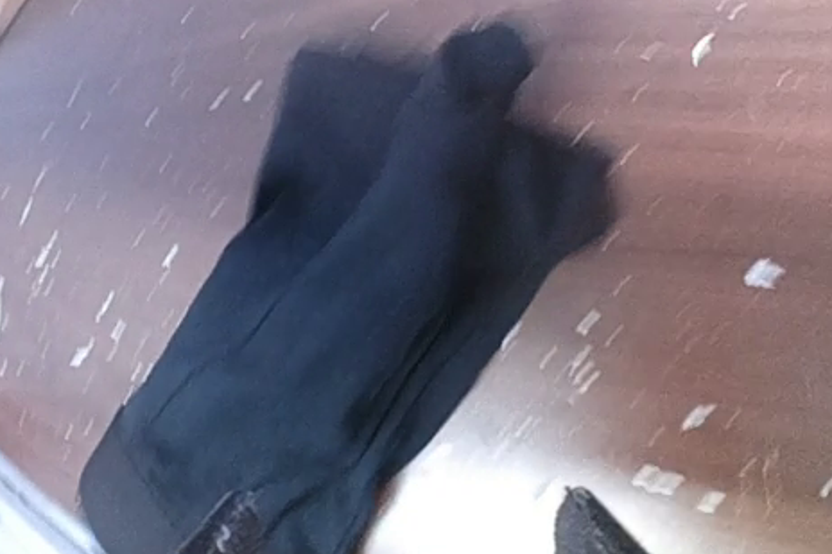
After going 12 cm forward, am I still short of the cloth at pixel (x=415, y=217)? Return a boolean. False
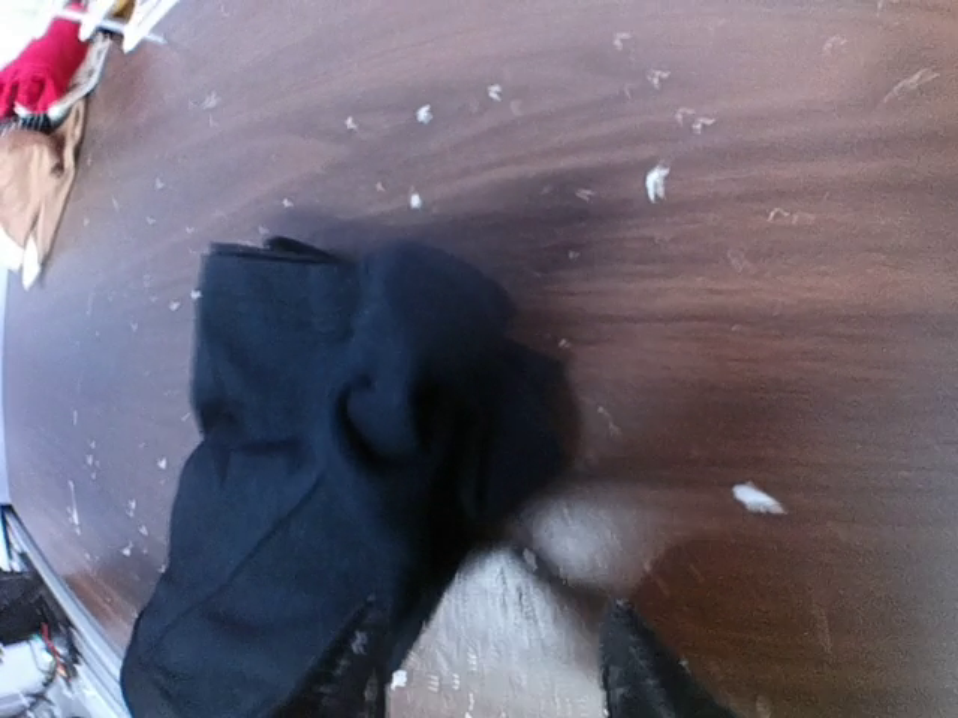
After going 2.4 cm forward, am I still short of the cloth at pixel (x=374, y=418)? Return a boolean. True
